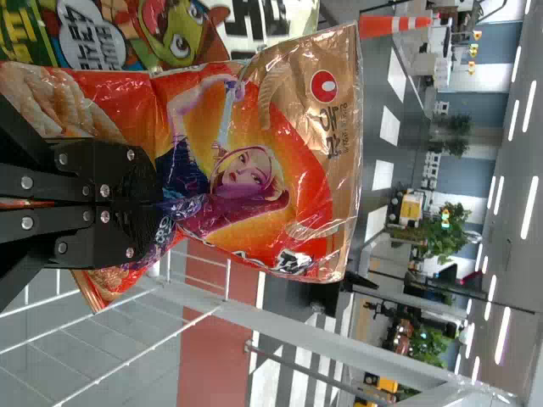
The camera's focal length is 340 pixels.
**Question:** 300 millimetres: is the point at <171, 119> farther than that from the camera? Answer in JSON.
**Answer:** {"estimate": false}

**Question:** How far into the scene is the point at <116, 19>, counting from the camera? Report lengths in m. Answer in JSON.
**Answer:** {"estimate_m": 0.200}

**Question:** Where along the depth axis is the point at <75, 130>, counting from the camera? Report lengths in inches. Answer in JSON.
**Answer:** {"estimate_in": 5.4}

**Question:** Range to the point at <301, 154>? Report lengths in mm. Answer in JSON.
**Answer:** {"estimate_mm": 170}

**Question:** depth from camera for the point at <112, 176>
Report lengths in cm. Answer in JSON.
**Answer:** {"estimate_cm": 12.7}

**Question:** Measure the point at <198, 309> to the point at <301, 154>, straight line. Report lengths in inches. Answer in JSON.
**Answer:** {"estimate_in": 8.5}

